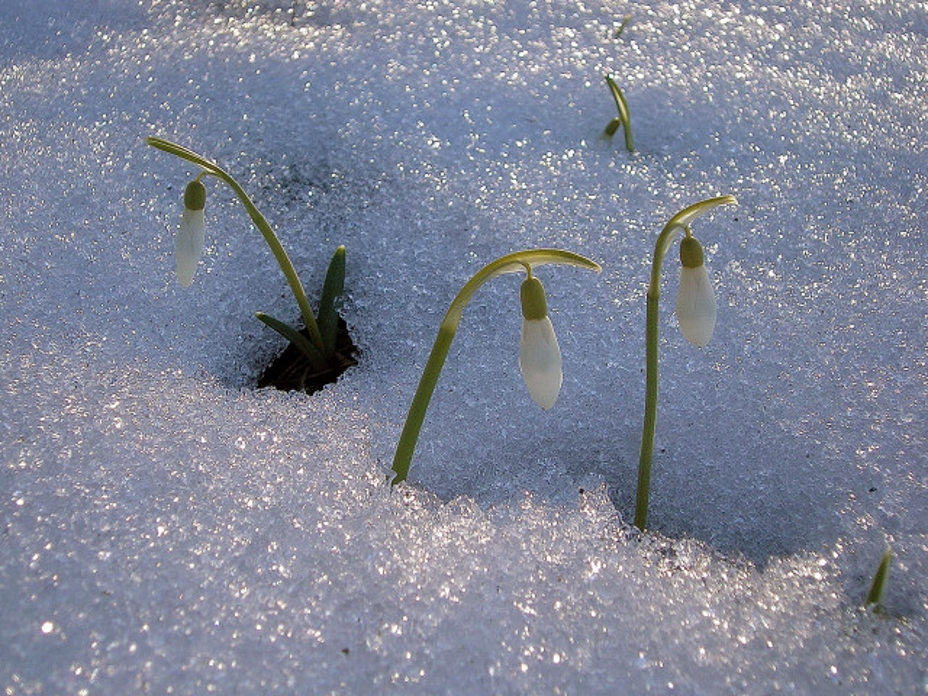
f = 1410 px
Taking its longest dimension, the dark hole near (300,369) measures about 0.03 m.
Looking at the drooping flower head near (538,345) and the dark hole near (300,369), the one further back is the dark hole.
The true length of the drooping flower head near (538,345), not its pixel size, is 0.03 m.
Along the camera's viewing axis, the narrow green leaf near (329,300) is 0.36 m out.
